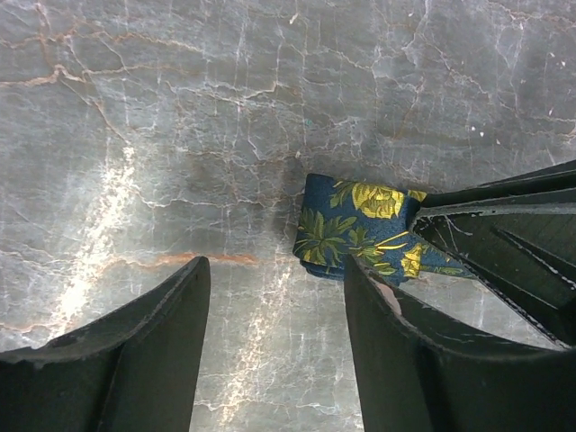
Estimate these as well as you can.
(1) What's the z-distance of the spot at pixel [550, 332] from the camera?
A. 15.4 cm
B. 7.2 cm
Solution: A
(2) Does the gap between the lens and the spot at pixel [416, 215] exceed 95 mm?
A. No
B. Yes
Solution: B
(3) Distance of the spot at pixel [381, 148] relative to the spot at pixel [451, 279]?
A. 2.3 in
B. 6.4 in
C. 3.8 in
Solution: C
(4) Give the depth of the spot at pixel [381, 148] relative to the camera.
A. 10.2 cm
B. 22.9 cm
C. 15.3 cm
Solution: B
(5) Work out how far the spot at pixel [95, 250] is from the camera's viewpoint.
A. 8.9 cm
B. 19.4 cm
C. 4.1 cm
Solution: B
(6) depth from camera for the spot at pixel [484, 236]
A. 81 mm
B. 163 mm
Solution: B
